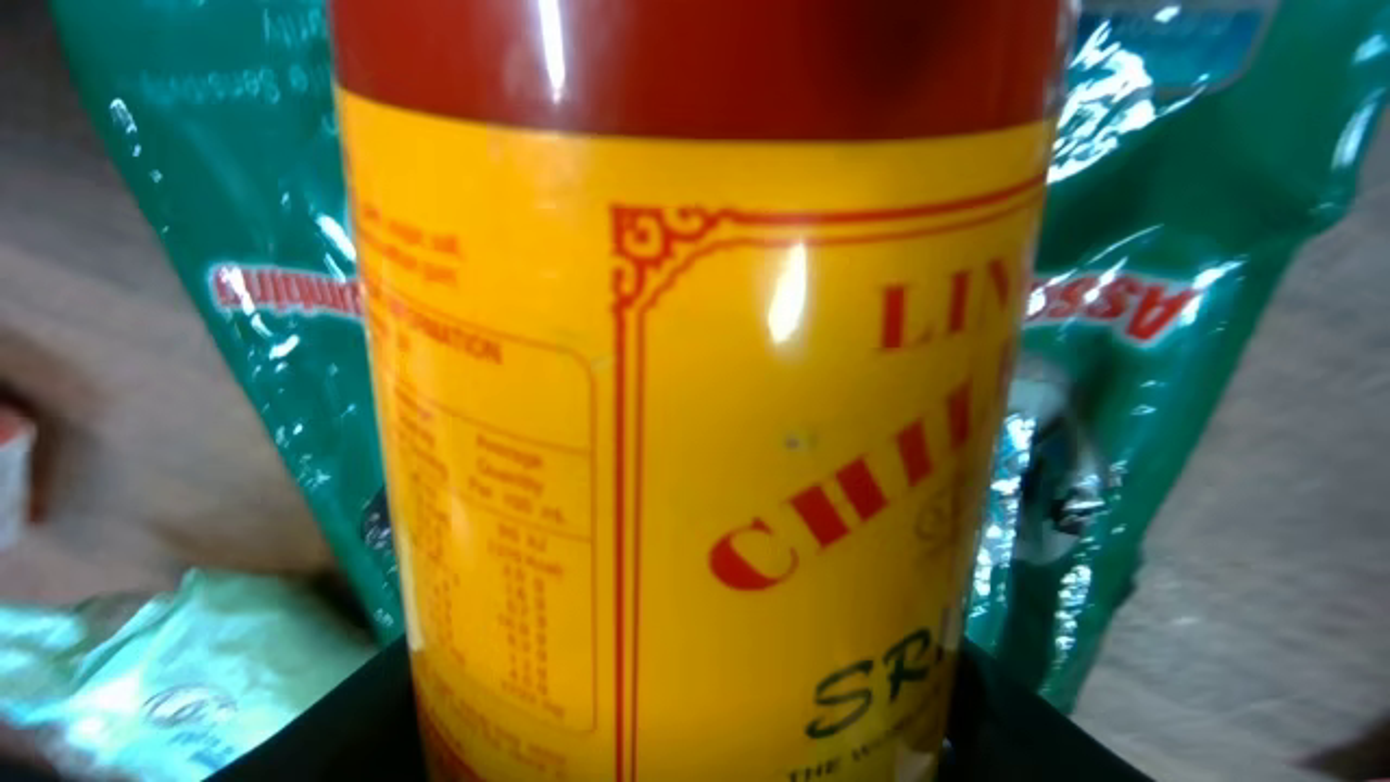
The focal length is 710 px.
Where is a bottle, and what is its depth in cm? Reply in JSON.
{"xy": [698, 194], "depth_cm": 4.6}
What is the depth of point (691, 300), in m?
0.048
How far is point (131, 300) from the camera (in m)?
0.120
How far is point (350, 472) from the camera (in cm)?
11.9
